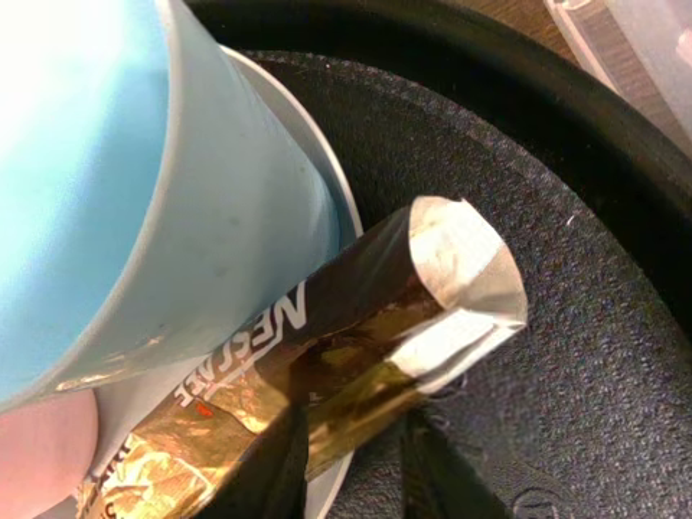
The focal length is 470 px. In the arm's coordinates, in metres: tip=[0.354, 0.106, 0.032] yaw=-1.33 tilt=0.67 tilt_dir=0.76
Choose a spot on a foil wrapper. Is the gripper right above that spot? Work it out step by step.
Foil wrapper: pixel (325, 359)
Spot straight below the gripper: (356, 425)
Error right in the picture: about -0.003 m
Error up in the picture: about 0.014 m
Picture right, in the arm's axes = (cos(yaw), sin(yaw)) = (cos(-1.33), sin(-1.33)) = (0.238, -0.971)
Picture up, in the arm's axes = (-sin(yaw), cos(yaw)) = (0.971, 0.238)
Move = error right * picture right + error up * picture up = -0.003 * (0.238, -0.971) + 0.014 * (0.971, 0.238) = (0.013, 0.006) m
Target = tip + move = (0.354, 0.106) + (0.013, 0.006) = (0.367, 0.112) m
Distance to move = sqrt(0.013^2 + 0.006^2) = 0.014 m
Lined up (within 0.02 m)? 0.014 < 0.02, so yes
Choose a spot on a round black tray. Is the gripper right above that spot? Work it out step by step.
Round black tray: pixel (586, 404)
Spot straight below the gripper: (356, 425)
Error right in the picture: about 0.048 m
Error up in the picture: about 0.002 m
Picture right, in the arm's axes = (cos(yaw), sin(yaw)) = (cos(-1.33), sin(-1.33)) = (0.238, -0.971)
Picture up, in the arm's axes = (-sin(yaw), cos(yaw)) = (0.971, 0.238)
Move = error right * picture right + error up * picture up = 0.048 * (0.238, -0.971) + 0.002 * (0.971, 0.238) = (0.013, -0.046) m
Target = tip + move = (0.354, 0.106) + (0.013, -0.046) = (0.367, 0.060) m
Distance to move = sqrt(0.013^2 + (-0.046)^2) = 0.048 m
Lined up (within 0.02 m)? 0.048 >= 0.02, so no
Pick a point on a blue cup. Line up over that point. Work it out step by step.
Blue cup: pixel (82, 188)
Spot straight below the gripper: (356, 425)
Error right in the picture: about -0.052 m
Error up in the picture: about 0.049 m
Picture right, in the arm's axes = (cos(yaw), sin(yaw)) = (cos(-1.33), sin(-1.33)) = (0.238, -0.971)
Picture up, in the arm's axes = (-sin(yaw), cos(yaw)) = (0.971, 0.238)
Move = error right * picture right + error up * picture up = -0.052 * (0.238, -0.971) + 0.049 * (0.971, 0.238) = (0.035, 0.062) m
Target = tip + move = (0.354, 0.106) + (0.035, 0.062) = (0.389, 0.168) m
Distance to move = sqrt(0.035^2 + 0.062^2) = 0.071 m
Lined up to begin with (within 0.02 m)? 0.071 >= 0.02, so no
